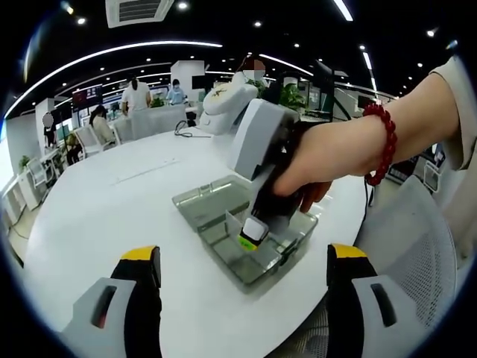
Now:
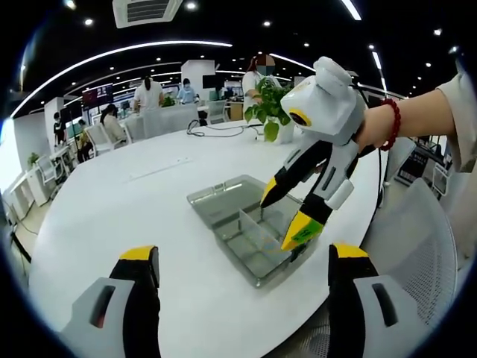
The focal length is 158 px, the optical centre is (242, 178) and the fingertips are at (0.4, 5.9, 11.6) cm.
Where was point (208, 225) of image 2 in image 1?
[193, 228]
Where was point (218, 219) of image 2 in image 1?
[203, 222]
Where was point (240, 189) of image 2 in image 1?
[227, 189]
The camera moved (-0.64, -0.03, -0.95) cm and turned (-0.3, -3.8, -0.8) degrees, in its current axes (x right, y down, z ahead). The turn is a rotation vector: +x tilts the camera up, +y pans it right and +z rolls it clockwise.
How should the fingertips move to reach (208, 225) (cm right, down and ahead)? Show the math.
In image 1: (193, 228)
Lens distortion: small
With the camera's turn undone = (193, 228) rotated by (0.3, 3.8, 0.8) degrees = (204, 226)
Disparity in x = 204 - 208 = -4 px, too small to triangulate
Depth ~ 24.5 cm
Right of the camera ~ -5.6 cm
Down from the camera ~ 7.7 cm
From the fingertips = (right, down, depth) - fingertips = (-5.6, 7.7, 24.5) - (0.4, 5.9, 11.6) = (-6.0, 1.8, 12.9) cm
Between the fingers? no
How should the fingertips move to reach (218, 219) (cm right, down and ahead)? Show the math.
In image 1: (203, 222)
Lens distortion: small
With the camera's turn undone = (203, 222) rotated by (0.3, 3.8, 0.8) degrees = (213, 220)
Disparity in x = 213 - 218 = -5 px, too small to triangulate
Depth ~ 26.7 cm
Right of the camera ~ -4.3 cm
Down from the camera ~ 7.2 cm
From the fingertips = (right, down, depth) - fingertips = (-4.3, 7.2, 26.7) - (0.4, 5.9, 11.6) = (-4.7, 1.3, 15.1) cm
Between the fingers? no
